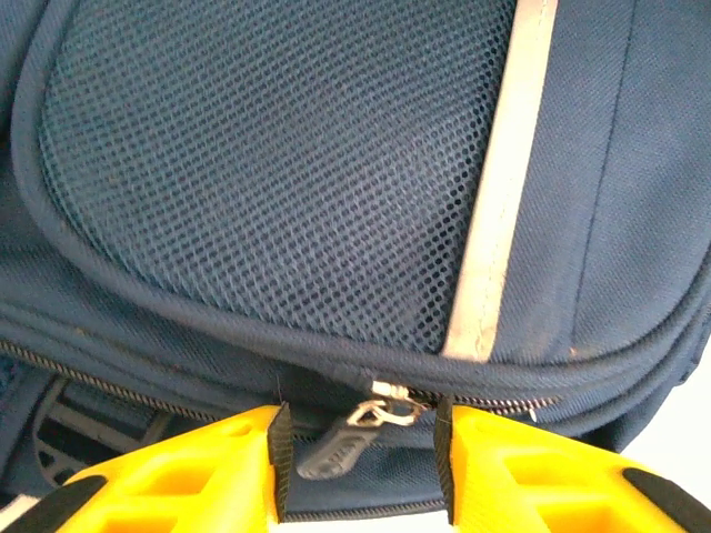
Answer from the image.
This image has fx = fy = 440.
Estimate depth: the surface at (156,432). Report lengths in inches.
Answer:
roughly 4.1 inches
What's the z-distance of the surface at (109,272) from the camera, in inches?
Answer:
roughly 3.1 inches
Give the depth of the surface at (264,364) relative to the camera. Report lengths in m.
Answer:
roughly 0.094 metres
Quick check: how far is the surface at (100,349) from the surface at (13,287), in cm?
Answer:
roughly 2.1 centimetres
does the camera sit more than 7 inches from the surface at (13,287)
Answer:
no
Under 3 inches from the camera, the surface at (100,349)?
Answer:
no
